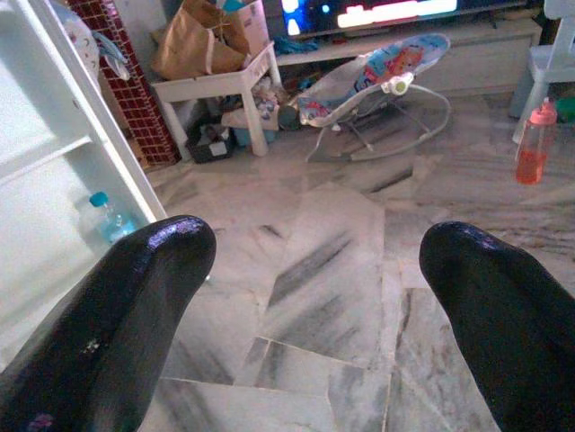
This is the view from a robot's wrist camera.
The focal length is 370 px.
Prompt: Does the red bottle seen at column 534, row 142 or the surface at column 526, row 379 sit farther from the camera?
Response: red bottle seen at column 534, row 142

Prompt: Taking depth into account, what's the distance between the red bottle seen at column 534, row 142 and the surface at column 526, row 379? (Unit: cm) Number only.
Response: 131.3

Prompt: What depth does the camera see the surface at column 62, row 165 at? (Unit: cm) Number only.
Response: 64.0

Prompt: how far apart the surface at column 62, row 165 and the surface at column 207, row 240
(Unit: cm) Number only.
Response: 66.4

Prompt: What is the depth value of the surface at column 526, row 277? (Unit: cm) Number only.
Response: 6.8

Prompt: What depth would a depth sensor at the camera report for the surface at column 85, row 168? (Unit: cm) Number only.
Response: 66.5

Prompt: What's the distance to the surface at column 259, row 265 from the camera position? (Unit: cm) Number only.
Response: 117.6

